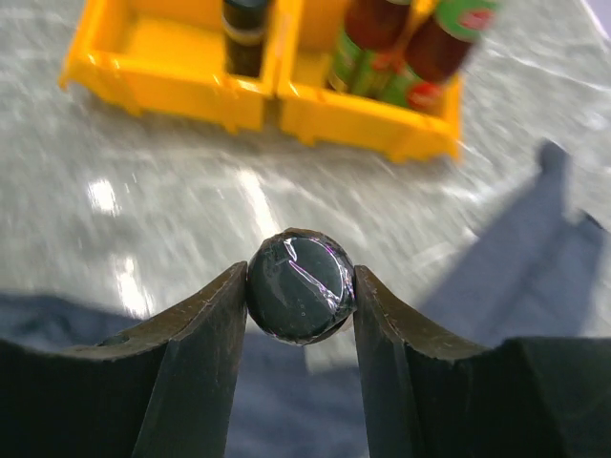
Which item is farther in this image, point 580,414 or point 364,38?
point 364,38

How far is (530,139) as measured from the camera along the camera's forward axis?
406 mm

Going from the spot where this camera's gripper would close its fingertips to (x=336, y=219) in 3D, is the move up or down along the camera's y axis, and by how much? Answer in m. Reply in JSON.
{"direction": "up", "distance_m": 0.025}

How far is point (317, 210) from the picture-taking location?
34.9 cm

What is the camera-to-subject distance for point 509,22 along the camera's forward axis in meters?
0.445

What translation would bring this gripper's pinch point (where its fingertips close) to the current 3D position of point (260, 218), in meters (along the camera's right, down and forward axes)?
(-0.042, -0.026, 0.190)

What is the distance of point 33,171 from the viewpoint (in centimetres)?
31.9

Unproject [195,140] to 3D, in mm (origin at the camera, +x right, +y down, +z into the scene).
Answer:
(-109, -80, 348)

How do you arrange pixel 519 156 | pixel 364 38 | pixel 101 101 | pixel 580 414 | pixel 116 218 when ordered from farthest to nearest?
pixel 519 156, pixel 101 101, pixel 116 218, pixel 364 38, pixel 580 414

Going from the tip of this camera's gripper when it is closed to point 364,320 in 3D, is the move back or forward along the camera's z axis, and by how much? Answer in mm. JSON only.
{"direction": "back", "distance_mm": 39}

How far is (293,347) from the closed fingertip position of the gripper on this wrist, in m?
0.181

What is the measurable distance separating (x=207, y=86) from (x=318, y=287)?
21.4 centimetres

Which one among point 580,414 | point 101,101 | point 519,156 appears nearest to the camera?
point 580,414

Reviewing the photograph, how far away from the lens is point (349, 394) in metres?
0.287

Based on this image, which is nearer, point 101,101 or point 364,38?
point 364,38

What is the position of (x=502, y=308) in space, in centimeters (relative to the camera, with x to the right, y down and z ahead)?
(17.2, 7.4, 33.8)

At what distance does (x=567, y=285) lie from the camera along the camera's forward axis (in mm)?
355

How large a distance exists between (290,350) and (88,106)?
28.5 cm

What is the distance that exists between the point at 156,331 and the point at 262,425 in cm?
23.4

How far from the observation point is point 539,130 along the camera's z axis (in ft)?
1.350

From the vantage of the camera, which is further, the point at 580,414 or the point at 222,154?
the point at 222,154

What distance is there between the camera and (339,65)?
33.3 cm

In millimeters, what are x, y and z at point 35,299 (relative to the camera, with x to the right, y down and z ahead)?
(-214, 56, 287)

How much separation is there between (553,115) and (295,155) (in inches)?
11.81

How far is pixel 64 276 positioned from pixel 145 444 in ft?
0.956

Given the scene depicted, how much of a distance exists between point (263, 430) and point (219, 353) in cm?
21.0

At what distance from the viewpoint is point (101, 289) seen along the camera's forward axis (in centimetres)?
30.4
